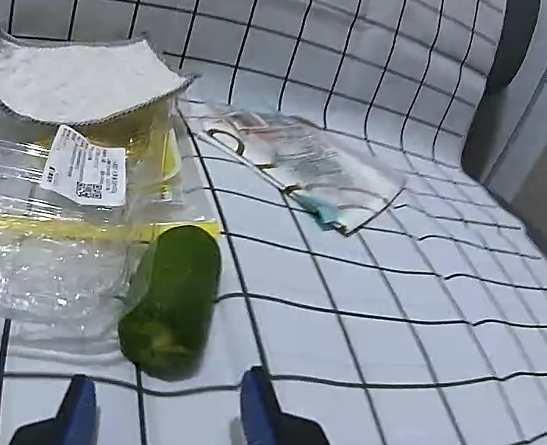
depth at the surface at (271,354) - 16.4 cm
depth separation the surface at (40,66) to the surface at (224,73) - 11.5 cm
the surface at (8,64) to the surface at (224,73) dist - 17.4 cm
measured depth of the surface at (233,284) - 18.5 cm
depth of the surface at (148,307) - 13.3 cm
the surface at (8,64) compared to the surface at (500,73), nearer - The surface at (8,64)
